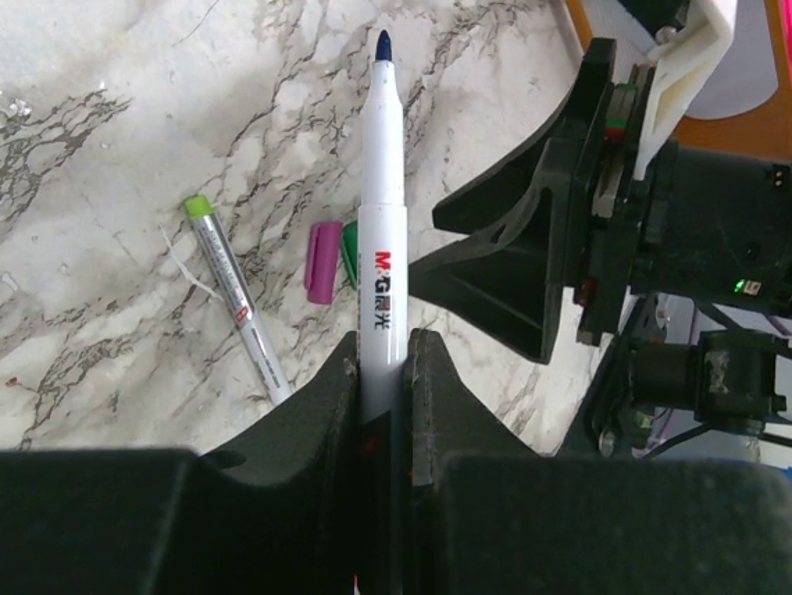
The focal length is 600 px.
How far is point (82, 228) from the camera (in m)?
0.218
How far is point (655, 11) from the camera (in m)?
0.165
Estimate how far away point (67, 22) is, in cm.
21.5
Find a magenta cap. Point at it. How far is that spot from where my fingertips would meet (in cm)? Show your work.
Where the fingertips would meet: at (390, 344), depth ≈ 14.9 cm
Magenta cap: at (325, 230), depth ≈ 29.8 cm
Forward = object depth - fingertip depth = 29.8 - 14.9 = 14.9 cm
Right of the fingertips ≈ -3.9 cm
Down from the fingertips ≈ -3.8 cm
Distance = √(forward² + right² + down²) = √(14.9² + (-3.9)² + (-3.8)²) = 15.9 cm
